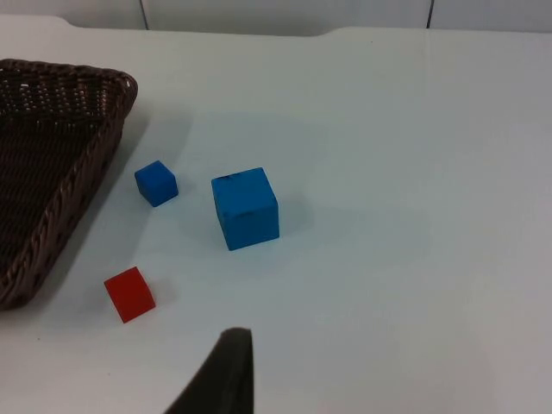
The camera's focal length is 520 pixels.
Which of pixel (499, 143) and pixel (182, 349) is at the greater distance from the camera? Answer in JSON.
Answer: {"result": "pixel (499, 143)"}
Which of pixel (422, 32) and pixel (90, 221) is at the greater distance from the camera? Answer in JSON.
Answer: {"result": "pixel (422, 32)"}
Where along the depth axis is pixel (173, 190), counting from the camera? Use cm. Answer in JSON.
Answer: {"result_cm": 52.7}
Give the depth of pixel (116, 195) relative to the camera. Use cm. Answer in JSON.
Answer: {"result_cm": 54.1}
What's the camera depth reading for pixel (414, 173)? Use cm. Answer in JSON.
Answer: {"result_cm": 54.4}
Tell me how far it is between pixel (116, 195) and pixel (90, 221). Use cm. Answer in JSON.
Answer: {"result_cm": 3.9}
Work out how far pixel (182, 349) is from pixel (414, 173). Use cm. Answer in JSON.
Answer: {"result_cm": 29.2}
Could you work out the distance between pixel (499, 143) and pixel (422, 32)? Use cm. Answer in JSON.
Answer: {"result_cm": 23.1}
